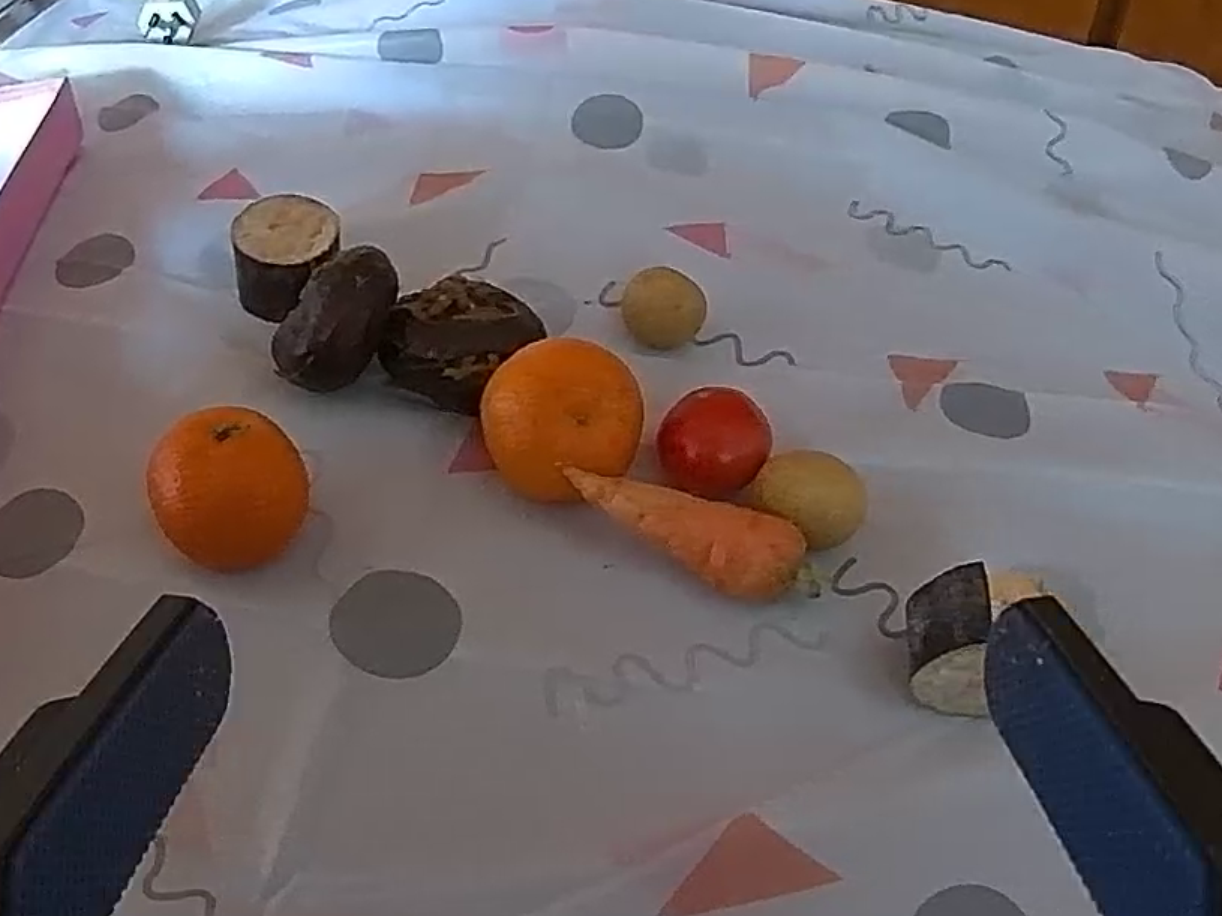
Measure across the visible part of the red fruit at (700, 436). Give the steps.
Actual size: about 2.9 cm
Endpoints: (662, 417), (762, 467)
Size in pixels = sqrt((762 - 662)^2 + (467 - 417)^2) = 112 px
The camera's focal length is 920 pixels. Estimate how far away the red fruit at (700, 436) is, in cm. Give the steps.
Depth = focal length * actual size / size in pixels = 920 * 2.9 / 112 = 23.8 cm
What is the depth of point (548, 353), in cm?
22.8
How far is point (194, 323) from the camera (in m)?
0.274
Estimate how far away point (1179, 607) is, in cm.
21.4
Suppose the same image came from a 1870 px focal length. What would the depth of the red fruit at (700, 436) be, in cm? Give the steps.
Depth = focal length * actual size / size in pixels = 1870 * 2.9 / 112 = 48.4 cm
